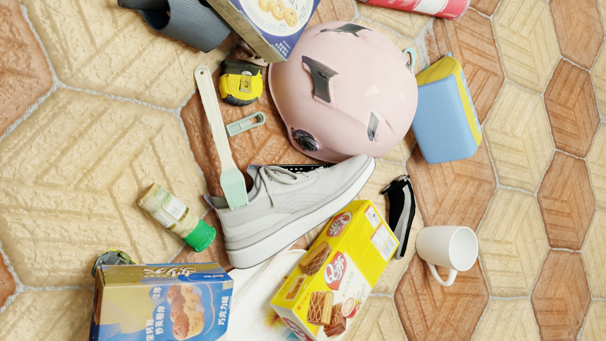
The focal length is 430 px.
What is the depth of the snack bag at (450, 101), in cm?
84.5
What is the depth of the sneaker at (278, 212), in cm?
64.7
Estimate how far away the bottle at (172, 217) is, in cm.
59.4
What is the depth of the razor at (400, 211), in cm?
80.2
